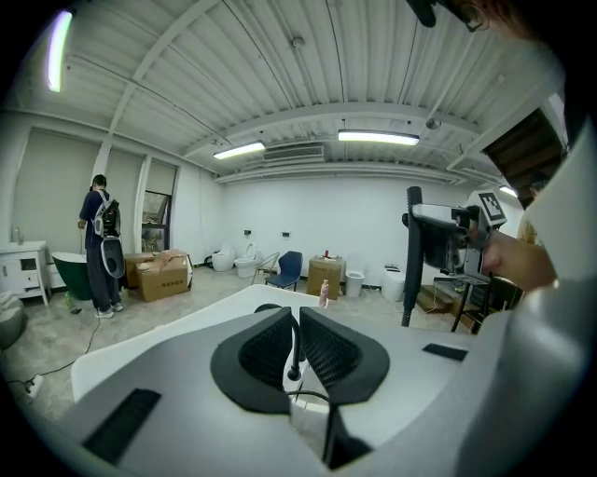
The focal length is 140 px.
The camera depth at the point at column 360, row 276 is 2.42 m.
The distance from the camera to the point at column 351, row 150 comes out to 2.45 m.
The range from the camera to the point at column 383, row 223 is 2.66 m.
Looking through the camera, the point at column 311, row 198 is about 3.15 m away.
